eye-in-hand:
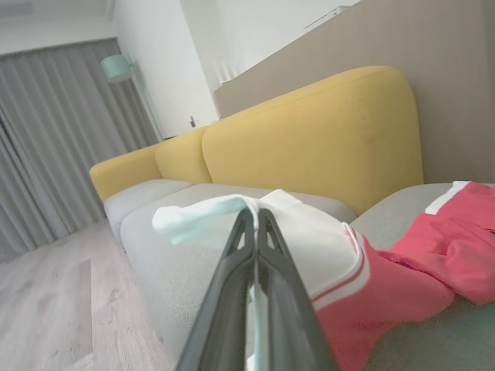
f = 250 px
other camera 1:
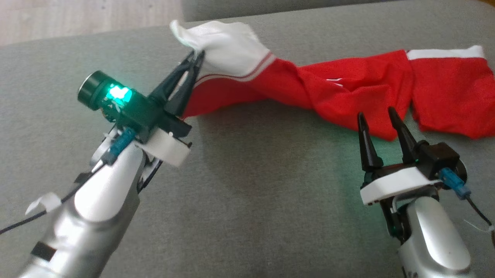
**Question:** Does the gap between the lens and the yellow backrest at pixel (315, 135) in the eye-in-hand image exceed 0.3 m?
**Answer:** Yep

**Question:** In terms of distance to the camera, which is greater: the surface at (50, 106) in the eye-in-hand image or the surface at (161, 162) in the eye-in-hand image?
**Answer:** The more distant is the surface at (50, 106) in the eye-in-hand image.

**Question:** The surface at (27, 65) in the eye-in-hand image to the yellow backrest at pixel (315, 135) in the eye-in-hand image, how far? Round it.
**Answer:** Roughly 3.4 m.

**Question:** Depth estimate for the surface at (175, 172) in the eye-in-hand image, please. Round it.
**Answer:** It's roughly 2.1 m from the lens.

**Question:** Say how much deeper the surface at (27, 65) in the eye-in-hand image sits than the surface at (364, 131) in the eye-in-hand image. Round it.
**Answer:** Something like 2.0 m.

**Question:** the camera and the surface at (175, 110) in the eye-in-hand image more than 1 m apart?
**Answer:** Yep

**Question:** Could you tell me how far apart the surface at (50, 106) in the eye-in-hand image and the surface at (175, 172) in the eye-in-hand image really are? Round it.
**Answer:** I get 1.9 m.

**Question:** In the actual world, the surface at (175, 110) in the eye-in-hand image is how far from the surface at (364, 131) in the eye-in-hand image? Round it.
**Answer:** Around 2.2 m.

